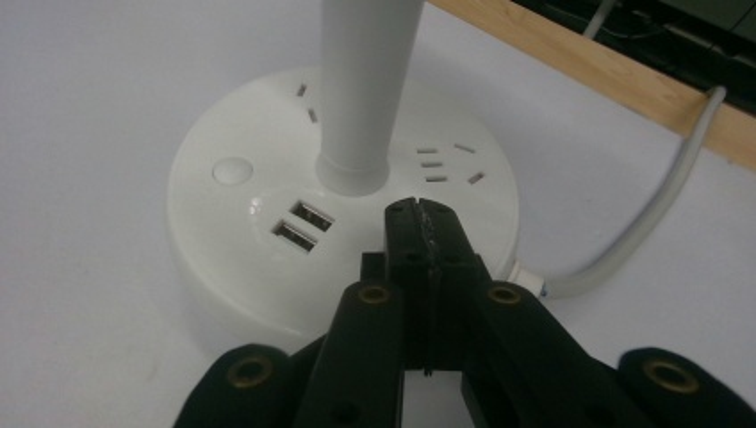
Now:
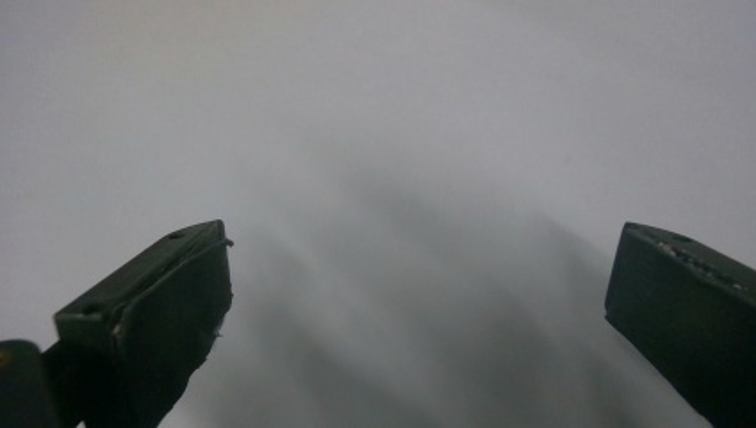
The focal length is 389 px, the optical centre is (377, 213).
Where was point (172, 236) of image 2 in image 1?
on the gripper
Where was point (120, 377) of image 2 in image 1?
on the gripper
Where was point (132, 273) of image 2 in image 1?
on the gripper
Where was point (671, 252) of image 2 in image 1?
on the gripper
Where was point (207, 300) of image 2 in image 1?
on the gripper
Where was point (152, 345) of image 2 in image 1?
on the gripper
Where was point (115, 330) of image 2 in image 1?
on the gripper
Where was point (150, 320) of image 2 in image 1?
on the gripper
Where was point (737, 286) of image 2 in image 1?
on the gripper
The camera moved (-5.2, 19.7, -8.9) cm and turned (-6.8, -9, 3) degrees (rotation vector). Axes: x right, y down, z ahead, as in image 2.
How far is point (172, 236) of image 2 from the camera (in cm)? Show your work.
Same point in image 1: it moves with the camera, so can't triangulate
Depth ≈ 8.0 cm
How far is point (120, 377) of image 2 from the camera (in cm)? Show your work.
Same point in image 1: it moves with the camera, so can't triangulate
Depth ≈ 5.5 cm
